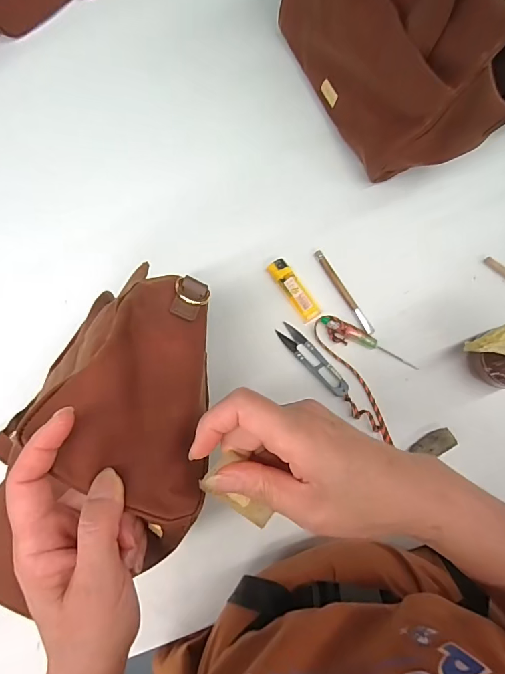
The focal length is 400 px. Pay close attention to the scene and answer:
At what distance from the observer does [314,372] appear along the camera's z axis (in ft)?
1.481

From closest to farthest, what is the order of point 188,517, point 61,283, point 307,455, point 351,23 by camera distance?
1. point 307,455
2. point 188,517
3. point 351,23
4. point 61,283

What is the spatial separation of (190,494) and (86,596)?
71 mm

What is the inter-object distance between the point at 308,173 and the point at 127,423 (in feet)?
1.267

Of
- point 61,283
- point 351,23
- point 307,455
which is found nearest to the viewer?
point 307,455

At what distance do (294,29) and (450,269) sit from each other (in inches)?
13.08

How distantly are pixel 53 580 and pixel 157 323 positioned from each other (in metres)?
0.167

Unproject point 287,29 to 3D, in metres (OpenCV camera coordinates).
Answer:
(0.042, -0.364, 0.479)

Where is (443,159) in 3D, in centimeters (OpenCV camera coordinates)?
(18.9, -17.5, 39.8)

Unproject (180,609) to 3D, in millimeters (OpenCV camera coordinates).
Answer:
(-78, 295, 437)

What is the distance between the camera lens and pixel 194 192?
1.737 feet

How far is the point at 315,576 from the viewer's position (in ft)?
1.092

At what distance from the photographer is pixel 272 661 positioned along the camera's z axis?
0.789ft

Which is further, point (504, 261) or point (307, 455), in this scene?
point (504, 261)

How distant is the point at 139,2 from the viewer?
1.695 ft

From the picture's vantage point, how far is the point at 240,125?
0.528 metres

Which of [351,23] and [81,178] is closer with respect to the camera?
[351,23]

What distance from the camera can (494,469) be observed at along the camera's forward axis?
1.402 ft

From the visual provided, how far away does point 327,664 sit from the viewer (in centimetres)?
23.2

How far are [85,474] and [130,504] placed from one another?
3.3cm

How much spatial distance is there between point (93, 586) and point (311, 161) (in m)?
0.480

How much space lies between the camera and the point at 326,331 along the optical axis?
1.496 ft

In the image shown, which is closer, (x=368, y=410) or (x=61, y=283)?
(x=368, y=410)
